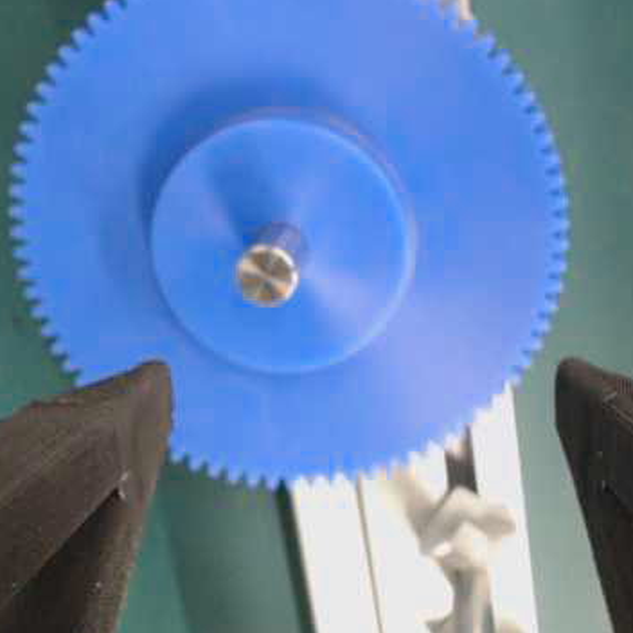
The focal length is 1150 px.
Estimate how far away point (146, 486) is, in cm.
15.5
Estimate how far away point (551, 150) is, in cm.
23.7
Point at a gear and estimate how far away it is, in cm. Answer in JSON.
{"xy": [290, 193], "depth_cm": 23.1}
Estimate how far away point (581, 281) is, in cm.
29.6
